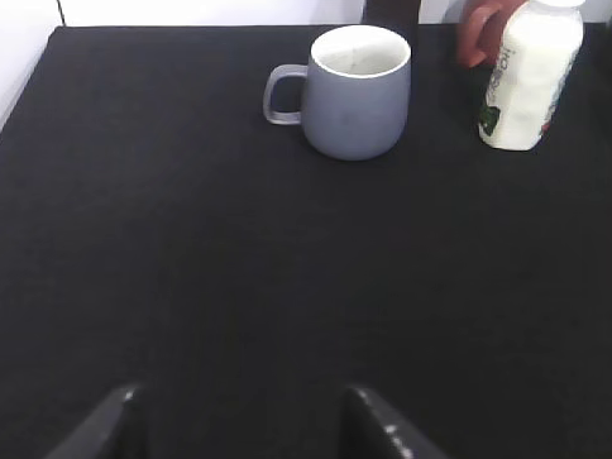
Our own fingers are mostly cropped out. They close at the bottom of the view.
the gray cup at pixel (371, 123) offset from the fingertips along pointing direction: 40.6 cm.
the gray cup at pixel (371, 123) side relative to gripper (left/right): Right.
